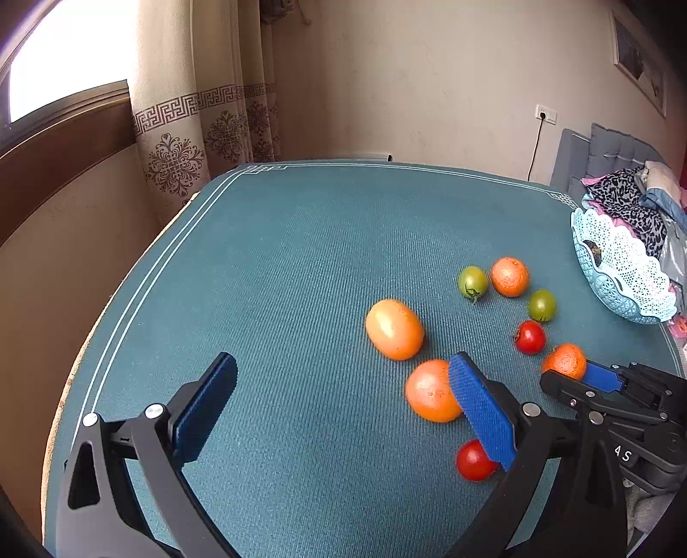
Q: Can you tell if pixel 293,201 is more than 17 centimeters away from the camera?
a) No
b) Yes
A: b)
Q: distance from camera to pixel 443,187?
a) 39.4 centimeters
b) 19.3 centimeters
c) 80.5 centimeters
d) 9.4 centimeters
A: a)
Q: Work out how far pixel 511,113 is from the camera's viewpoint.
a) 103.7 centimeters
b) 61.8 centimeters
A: a)
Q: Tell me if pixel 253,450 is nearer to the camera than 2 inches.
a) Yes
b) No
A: b)
